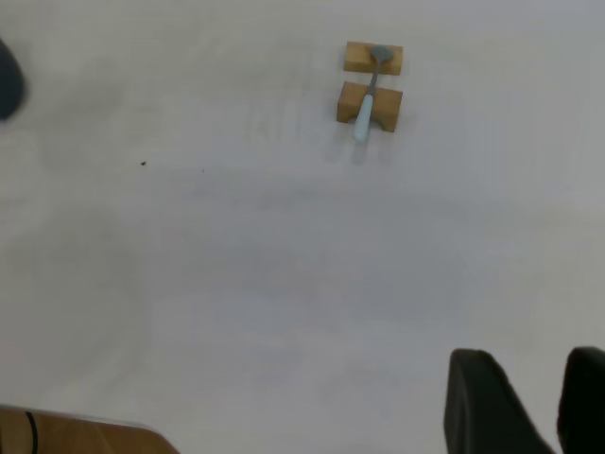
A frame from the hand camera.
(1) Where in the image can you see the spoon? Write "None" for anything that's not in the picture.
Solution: column 368, row 95
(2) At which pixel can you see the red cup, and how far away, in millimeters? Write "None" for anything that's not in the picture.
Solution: None
